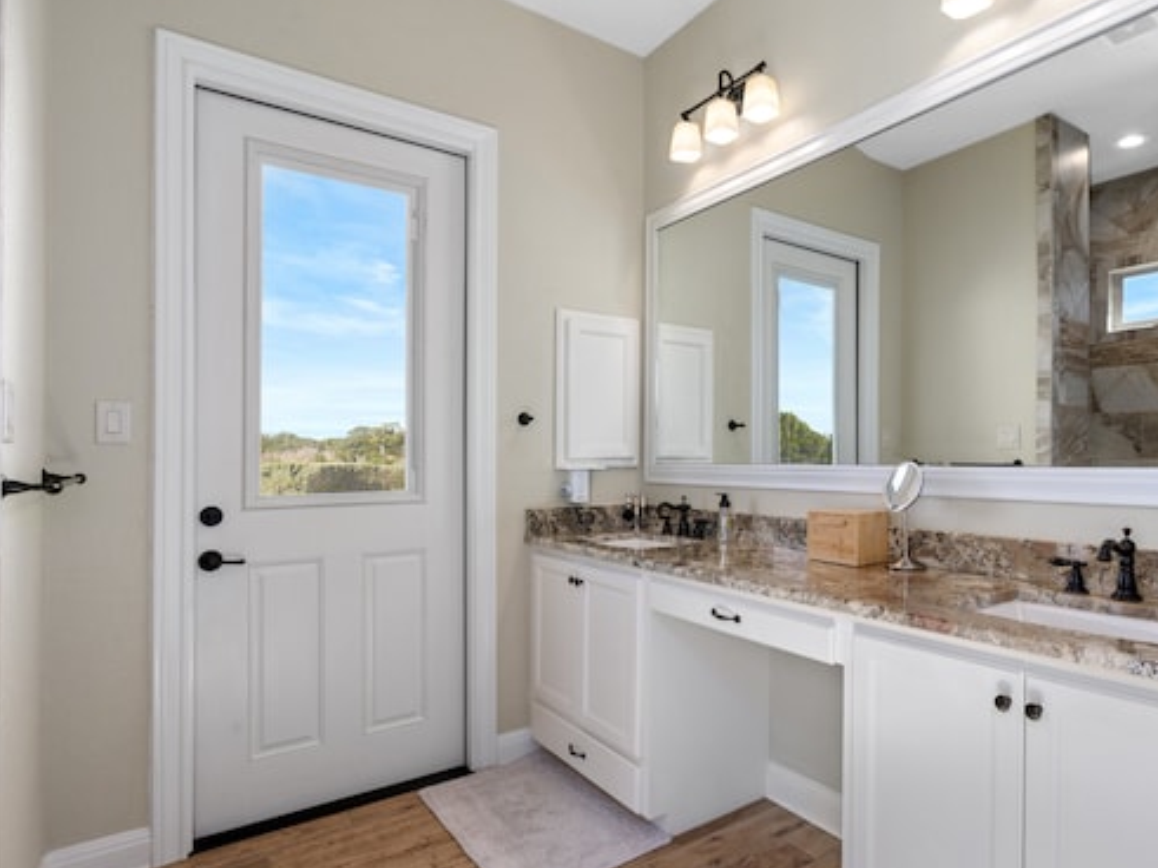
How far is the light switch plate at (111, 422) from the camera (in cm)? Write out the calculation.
Edges: (113, 400), (113, 444)
Actual size ≈ 12.3 cm
Size in the image = 444 - 400 = 44 px
Focal length ≈ 720 px
Distance from the camera = focal length × actual size / size in the image = 720 × 12.3 / 44 = 201.3 cm
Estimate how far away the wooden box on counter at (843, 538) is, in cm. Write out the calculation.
Edges: (806, 538), (891, 538)
Actual size ≈ 23.6 cm
Size in the image = 891 - 806 = 85 px
Distance from the camera = focal length × actual size / size in the image = 720 × 23.6 / 85 = 199.9 cm
